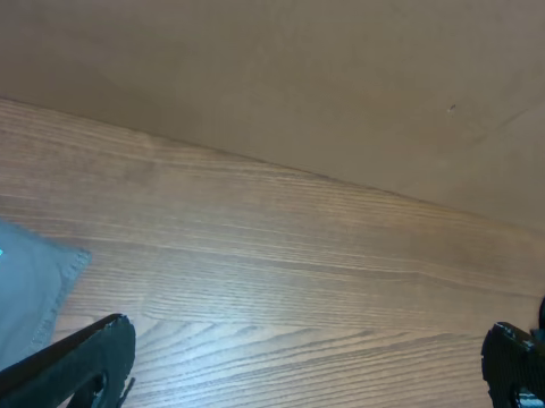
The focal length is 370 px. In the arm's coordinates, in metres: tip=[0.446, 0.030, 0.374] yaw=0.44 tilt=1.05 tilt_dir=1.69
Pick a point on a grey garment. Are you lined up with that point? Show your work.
Grey garment: pixel (9, 299)
Spot straight below the gripper: (136, 390)
Error right in the image ~ -0.125 m
Error up in the image ~ 0.064 m
Image right, in the arm's axes = (cos(yaw), sin(yaw)) = (cos(0.44), sin(0.44)) = (0.905, 0.426)
Image up, in the arm's axes = (-sin(yaw), cos(yaw)) = (-0.426, 0.905)
Move = error right * image right + error up * image up = -0.125 * (0.905, 0.426) + 0.064 * (-0.426, 0.905) = (-0.140, 0.005) m
New position = tip + move = (0.446, 0.030) + (-0.140, 0.005) = (0.306, 0.035) m
Distance to move = sqrt((-0.140)**2 + 0.005**2) = 0.140 m
Lined up (within 0.02 m)? 0.140 >= 0.02, so no
